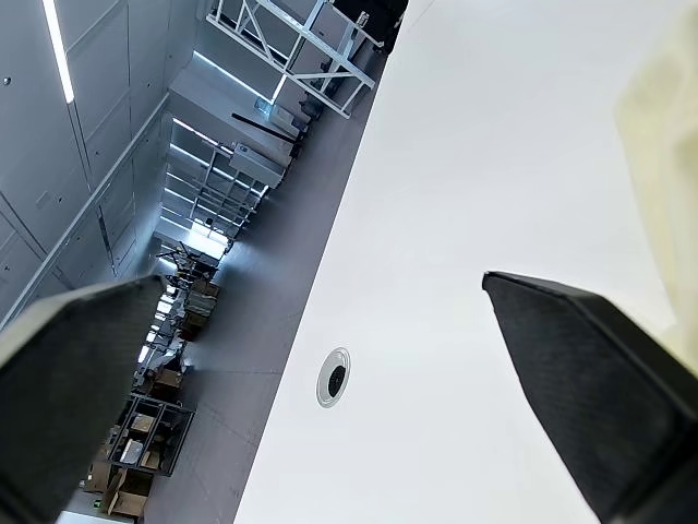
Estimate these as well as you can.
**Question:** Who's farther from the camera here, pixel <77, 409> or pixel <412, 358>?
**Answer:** Pixel <412, 358>

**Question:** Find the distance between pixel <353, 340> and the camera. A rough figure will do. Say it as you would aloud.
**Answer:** Fifteen inches

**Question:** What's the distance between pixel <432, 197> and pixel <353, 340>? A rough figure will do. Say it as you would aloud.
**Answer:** Seven inches

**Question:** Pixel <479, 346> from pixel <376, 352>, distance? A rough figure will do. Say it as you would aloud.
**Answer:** Five inches

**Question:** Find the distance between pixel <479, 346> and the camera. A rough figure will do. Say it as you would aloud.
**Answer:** Nine inches

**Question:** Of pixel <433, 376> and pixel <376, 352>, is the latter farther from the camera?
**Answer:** Yes

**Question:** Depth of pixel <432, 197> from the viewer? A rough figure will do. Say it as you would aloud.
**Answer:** Fifteen inches

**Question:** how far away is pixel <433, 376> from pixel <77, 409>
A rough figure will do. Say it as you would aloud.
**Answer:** Nine inches

